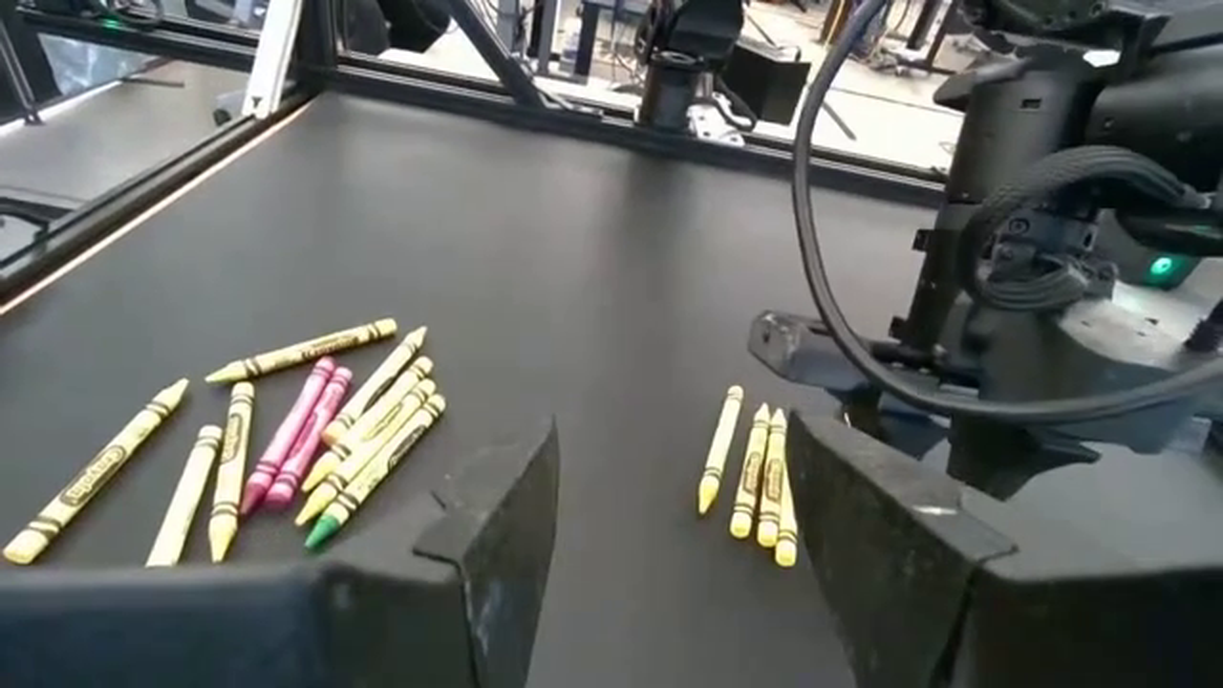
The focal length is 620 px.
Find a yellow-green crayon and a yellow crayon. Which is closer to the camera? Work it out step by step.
Yellow-green crayon: pixel (392, 451), depth ≈ 27.2 cm
Yellow crayon: pixel (52, 518), depth ≈ 22.0 cm
Compare the depths: 22.0 < 27.2
Closer: yellow crayon
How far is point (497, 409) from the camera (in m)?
0.31
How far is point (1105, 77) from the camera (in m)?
0.22
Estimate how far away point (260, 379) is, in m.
0.30
